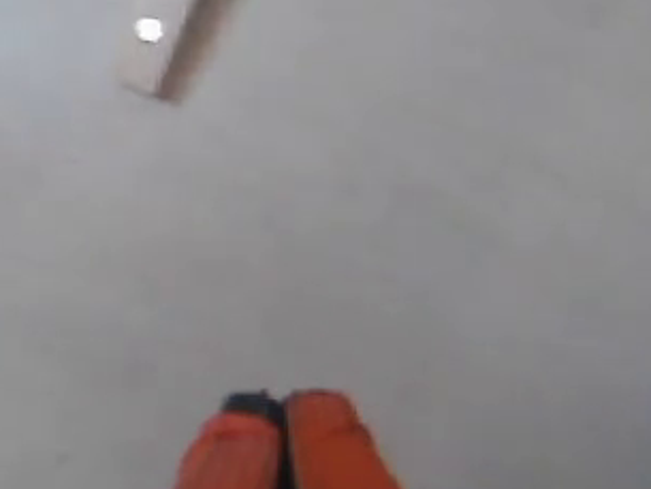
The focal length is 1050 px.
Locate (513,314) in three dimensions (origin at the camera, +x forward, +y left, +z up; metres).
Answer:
(0.283, -0.050, -0.019)

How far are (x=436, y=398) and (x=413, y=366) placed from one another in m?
0.01

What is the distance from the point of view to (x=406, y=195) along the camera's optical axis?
0.965 feet

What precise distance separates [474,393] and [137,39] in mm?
146

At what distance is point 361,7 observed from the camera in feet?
1.00

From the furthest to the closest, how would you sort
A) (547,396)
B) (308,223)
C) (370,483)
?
(308,223)
(547,396)
(370,483)

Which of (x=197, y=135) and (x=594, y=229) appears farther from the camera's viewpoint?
(x=197, y=135)

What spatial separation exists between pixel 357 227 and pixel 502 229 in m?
0.04

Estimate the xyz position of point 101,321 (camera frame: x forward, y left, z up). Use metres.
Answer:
(0.314, 0.067, -0.023)

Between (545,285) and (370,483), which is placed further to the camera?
(545,285)

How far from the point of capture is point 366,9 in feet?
1.00

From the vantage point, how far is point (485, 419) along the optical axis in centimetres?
28.2

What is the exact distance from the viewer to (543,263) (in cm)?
28.3

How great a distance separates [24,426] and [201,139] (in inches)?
3.96

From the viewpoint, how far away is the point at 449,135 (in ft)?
0.96

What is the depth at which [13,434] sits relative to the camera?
1.038 ft

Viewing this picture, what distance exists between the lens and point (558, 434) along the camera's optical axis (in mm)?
277

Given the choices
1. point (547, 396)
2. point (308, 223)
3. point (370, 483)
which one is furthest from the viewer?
point (308, 223)

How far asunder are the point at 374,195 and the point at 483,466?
0.257 feet

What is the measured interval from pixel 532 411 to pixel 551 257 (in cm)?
4.0

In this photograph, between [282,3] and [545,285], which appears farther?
[282,3]

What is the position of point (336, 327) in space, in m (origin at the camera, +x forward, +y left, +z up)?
(0.295, -0.003, -0.023)

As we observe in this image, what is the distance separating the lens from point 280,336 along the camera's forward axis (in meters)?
0.30
